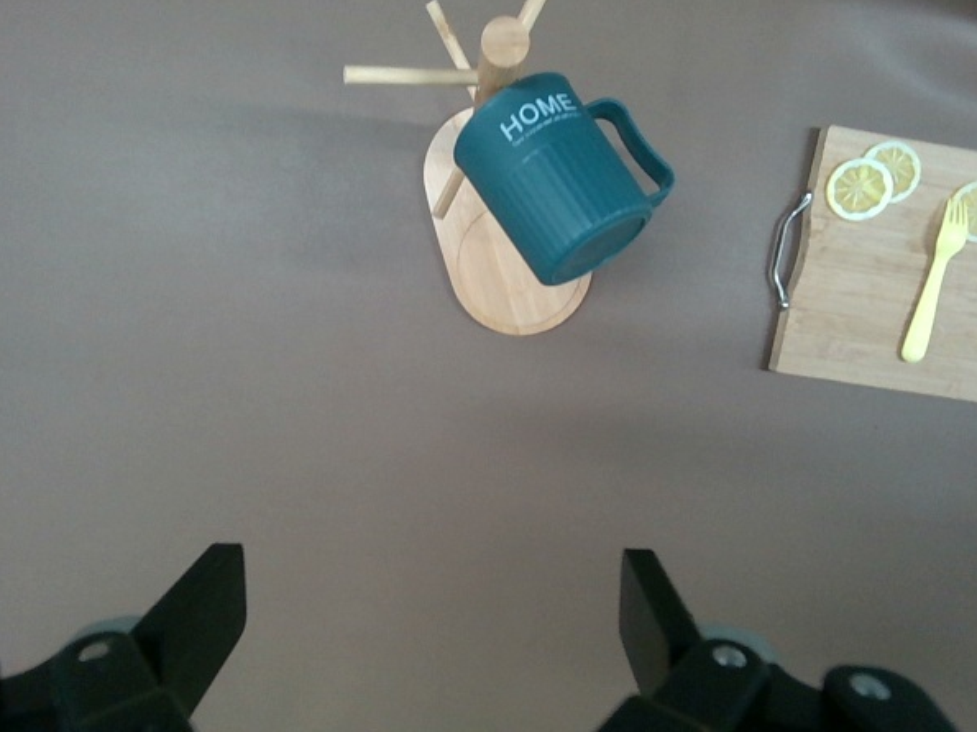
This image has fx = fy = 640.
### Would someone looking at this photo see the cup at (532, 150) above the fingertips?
yes

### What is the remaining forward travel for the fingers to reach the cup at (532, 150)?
191 mm

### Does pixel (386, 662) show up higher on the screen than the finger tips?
no

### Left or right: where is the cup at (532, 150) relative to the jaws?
right

